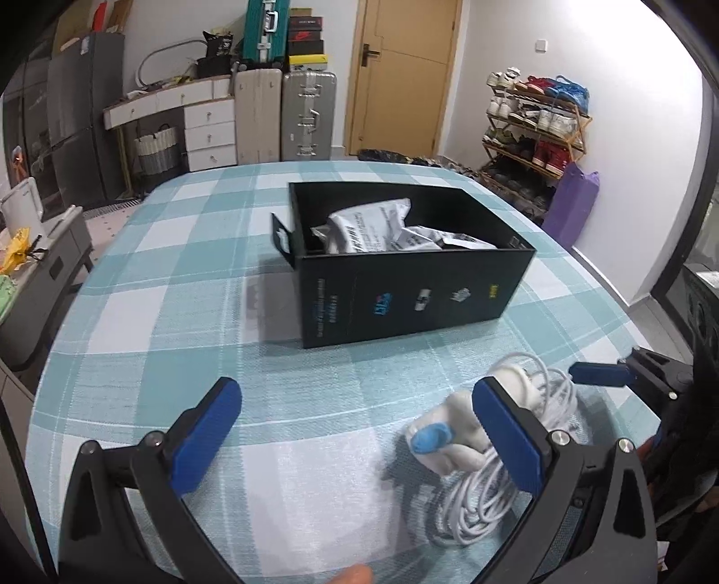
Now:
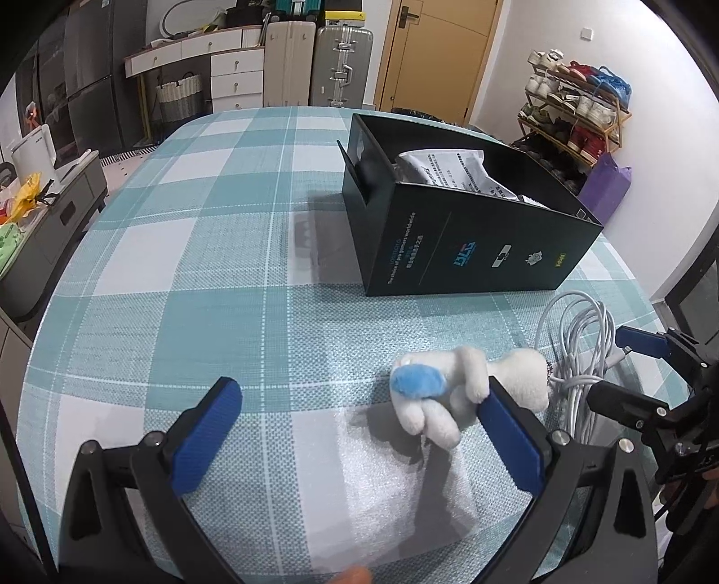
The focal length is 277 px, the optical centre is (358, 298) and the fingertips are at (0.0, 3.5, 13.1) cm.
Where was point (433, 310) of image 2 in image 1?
[364, 355]
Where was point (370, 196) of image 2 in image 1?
[295, 264]
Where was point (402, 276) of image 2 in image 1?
[330, 330]
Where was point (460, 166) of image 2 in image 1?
[383, 220]
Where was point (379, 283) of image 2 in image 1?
[311, 337]
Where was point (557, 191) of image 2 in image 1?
[492, 223]
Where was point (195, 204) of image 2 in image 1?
[166, 272]
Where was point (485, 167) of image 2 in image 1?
[407, 216]
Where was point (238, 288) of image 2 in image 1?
[200, 347]
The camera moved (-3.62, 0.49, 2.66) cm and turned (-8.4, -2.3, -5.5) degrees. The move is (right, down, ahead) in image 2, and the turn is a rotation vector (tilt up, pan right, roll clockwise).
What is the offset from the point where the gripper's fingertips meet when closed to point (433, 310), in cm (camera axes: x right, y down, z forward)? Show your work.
In image 1: (364, 355)
Lens distortion: small
Without the rotation = (364, 355) rotated by (8.4, 2.3, 5.5) degrees = (371, 315)
Disparity in x = 371 − 433 = -62 px
Pixels from centre = 371 − 358 = 13 px
Depth = (focal length × move right − pixels from centre × move ahead) ÷ disparity = (277 × (-3.62) − 13 × 2.66) ÷ (-62) = (-1002.74 − 34.58) ÷ (-62) = -1037.32 ÷ (-62) = 16.7 cm
Right of the camera = (x − centre x) × depth ÷ focal length = (433 − 358) × 16.7 ÷ 277 = 4.5 cm
Down from the camera = (y − centre y) × depth ÷ focal length = (310 − 298) × 16.7 ÷ 277 = 0.7 cm
From the fingertips = (right, down, depth) − fingertips = (4.5, 0.7, 16.7) − (0.0, 3.5, 13.1) = (4.5, -2.8, 3.6) cm
Between the fingers? no
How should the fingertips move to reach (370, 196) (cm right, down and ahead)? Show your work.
In image 1: (295, 264)
Lens distortion: small
Without the rotation = (295, 264) rotated by (8.4, 2.3, 5.5) degrees = (310, 217)
Disparity in x = 310 − 370 = -60 px
Pixels from centre = 310 − 358 = -48 px
Depth = (focal length × move right − pixels from centre × move ahead) ÷ disparity = (277 × (-3.62) − (-48) × 2.66) ÷ (-60) = (-1002.74 − (-127.68)) ÷ (-60) = -875.06 ÷ (-60) = 14.6 cm
Right of the camera ≈ 0.7 cm
Down from the camera ≈ -5.6 cm
From the fingertips = (right, down, depth) − fingertips = (0.7, -5.6, 14.6) − (0.0, 3.5, 13.1) = (0.7, -9.1, 1.5) cm
Between the fingers? no
